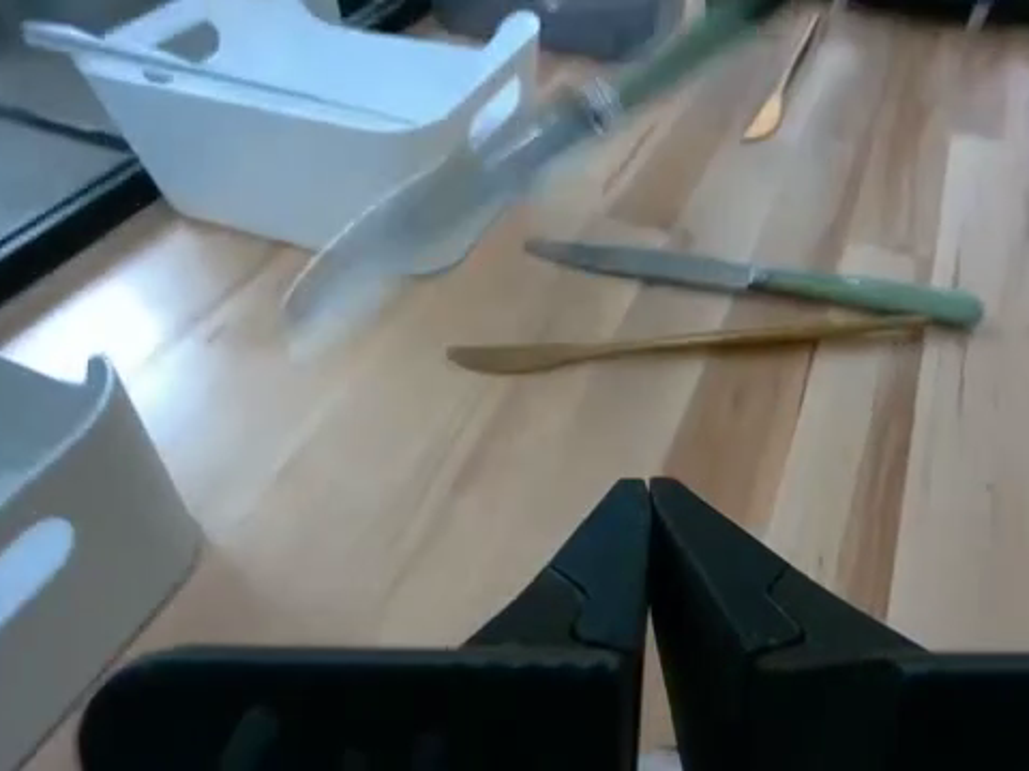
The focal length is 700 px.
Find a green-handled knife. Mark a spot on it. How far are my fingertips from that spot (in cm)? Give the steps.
Where the fingertips would meet: at (654, 514), depth ≈ 11.0 cm
Green-handled knife: at (950, 307), depth ≈ 31.0 cm
Ahead = object depth − fingertip depth = 31.0 − 11.0 = 20.0 cm
Right of the fingertips ≈ 15.2 cm
Down from the fingertips ≈ -5.8 cm
Straight-line distance = √(ahead² + right² + down²) = √(20.0² + 15.2² + (-5.8)²) = 25.8 cm
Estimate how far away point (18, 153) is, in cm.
203.7
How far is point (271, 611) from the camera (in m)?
0.221
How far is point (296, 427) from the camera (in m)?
0.271
